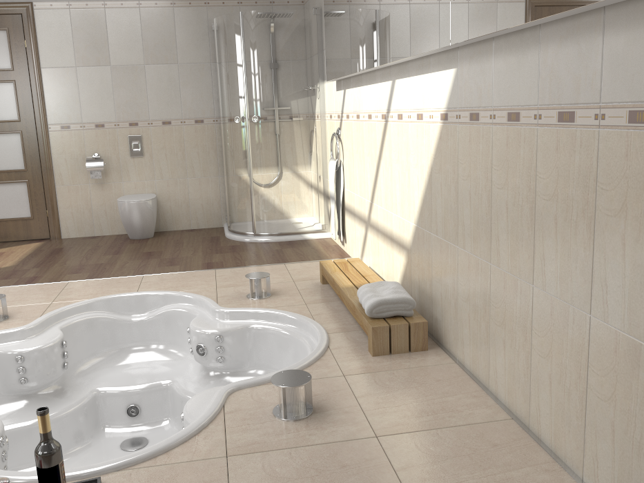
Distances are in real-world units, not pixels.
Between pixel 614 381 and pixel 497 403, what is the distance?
0.71 meters

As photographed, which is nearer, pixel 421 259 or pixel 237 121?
pixel 421 259

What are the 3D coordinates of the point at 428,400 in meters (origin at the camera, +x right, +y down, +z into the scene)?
(0.40, 0.60, 2.31)

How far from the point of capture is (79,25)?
17.9 feet

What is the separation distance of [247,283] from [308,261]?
0.66 m

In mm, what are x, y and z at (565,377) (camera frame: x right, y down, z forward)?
(723, 402, 1832)

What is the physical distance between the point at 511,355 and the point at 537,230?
1.62 ft

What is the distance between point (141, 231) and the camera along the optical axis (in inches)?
218

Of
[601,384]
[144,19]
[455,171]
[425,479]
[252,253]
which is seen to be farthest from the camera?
[144,19]

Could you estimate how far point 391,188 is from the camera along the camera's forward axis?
3.43 meters

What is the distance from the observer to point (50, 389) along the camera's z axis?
3.31 m

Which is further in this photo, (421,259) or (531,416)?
(421,259)

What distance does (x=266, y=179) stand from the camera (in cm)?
517

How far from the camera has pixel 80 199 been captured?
574 centimetres

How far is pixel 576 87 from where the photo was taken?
166 centimetres

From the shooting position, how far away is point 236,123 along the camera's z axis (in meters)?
5.16

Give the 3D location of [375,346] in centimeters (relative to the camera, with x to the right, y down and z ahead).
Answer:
(24, 46, 273)

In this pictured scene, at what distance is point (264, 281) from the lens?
367cm

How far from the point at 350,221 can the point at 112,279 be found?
5.69 feet

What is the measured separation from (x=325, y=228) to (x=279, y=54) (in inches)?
59.3

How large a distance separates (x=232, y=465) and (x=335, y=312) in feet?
4.89

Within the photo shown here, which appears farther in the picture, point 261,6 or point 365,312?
point 261,6

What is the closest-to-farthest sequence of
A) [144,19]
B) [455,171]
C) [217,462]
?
[217,462] < [455,171] < [144,19]
